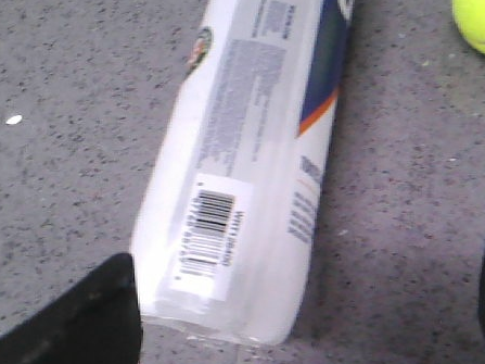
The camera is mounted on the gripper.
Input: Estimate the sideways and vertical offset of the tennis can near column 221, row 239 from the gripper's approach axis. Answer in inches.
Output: Move 1.3 inches left and 1.3 inches down.
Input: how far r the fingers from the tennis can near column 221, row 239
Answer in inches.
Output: 3.3 inches away.
